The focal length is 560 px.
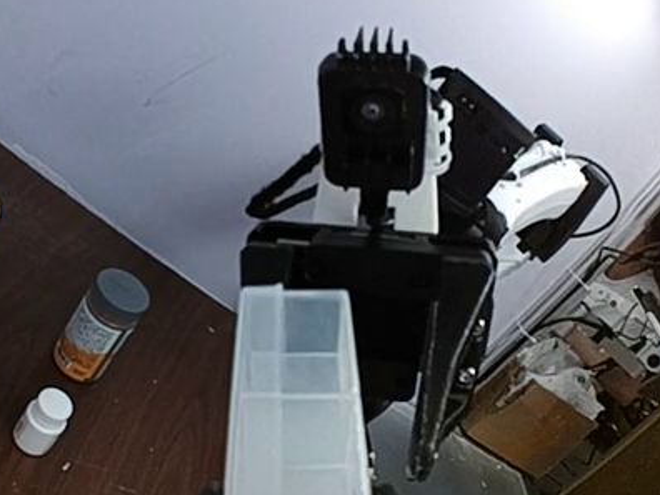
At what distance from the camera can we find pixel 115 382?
0.52 m

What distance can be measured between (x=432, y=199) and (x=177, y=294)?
1.783 ft

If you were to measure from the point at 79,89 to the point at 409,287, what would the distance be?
66.1cm

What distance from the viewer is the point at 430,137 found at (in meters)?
0.19

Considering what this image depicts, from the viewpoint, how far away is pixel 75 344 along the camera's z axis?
45.9 centimetres

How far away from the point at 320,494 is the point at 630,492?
3171 mm

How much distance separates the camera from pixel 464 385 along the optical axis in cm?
21.0

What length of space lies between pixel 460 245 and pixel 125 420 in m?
0.40

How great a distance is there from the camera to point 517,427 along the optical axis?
2.992ft

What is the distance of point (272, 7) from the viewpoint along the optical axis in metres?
0.66

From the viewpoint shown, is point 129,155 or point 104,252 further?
point 129,155

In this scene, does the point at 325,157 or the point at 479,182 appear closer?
the point at 325,157

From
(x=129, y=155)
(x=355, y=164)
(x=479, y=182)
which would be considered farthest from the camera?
(x=129, y=155)

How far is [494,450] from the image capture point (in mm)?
934

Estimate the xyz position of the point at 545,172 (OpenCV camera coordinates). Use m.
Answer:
(0.184, -0.062, 0.453)

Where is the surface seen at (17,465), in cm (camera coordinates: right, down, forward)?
(-24.2, 17.5, 37.1)

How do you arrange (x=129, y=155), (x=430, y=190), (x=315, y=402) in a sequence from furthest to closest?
(x=129, y=155) → (x=430, y=190) → (x=315, y=402)

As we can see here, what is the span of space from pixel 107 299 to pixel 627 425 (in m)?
4.12

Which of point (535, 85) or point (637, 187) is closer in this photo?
point (535, 85)

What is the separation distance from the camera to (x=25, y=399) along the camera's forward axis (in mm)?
425

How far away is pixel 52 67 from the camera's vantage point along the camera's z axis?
688mm

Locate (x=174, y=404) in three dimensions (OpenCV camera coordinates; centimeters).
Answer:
(-15.9, 16.3, 55.1)

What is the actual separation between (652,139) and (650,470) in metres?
2.53
